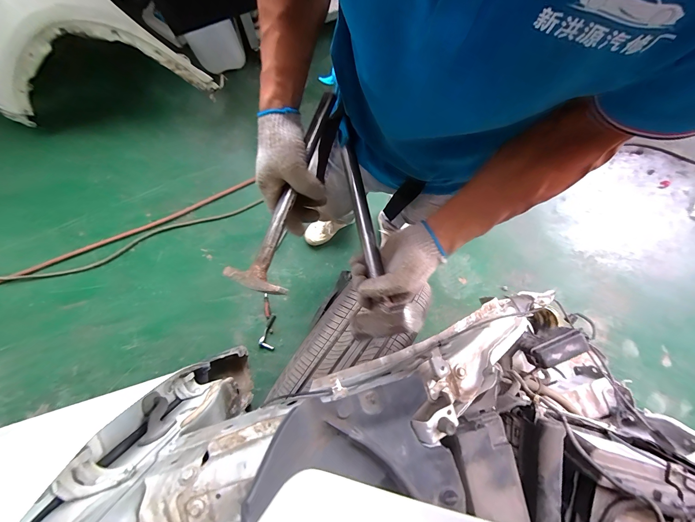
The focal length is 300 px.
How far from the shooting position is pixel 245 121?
4.783ft

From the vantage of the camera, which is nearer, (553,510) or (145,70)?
(553,510)

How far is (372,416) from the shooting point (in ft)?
1.338

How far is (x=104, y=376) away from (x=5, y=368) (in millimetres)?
397

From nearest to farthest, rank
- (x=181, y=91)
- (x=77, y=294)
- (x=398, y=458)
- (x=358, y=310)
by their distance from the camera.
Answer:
(x=398, y=458) < (x=358, y=310) < (x=77, y=294) < (x=181, y=91)

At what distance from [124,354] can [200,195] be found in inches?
29.84

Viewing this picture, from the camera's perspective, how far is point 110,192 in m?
1.342

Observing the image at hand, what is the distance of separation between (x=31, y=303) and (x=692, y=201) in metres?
2.900

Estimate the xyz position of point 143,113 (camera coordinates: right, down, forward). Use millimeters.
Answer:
(-952, -689, 1402)

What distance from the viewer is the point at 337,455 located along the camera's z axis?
0.390 m

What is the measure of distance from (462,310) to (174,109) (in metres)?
1.626

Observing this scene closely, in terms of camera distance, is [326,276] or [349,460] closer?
[349,460]

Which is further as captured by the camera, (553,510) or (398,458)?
(553,510)

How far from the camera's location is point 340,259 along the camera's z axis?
53.22 inches

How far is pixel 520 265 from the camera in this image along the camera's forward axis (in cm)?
134.4

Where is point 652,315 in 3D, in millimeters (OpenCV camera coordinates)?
(1348, 240, 1326)

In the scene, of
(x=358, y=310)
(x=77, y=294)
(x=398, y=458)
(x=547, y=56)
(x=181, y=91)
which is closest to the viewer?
(x=547, y=56)

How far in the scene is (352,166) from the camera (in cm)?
50.5

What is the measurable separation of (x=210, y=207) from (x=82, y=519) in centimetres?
120.2

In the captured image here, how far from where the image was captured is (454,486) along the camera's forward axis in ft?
1.259

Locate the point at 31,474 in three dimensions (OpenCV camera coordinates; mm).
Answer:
(-741, 501, 705)

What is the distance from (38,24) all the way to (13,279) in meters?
0.984

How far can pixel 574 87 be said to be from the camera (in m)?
0.249
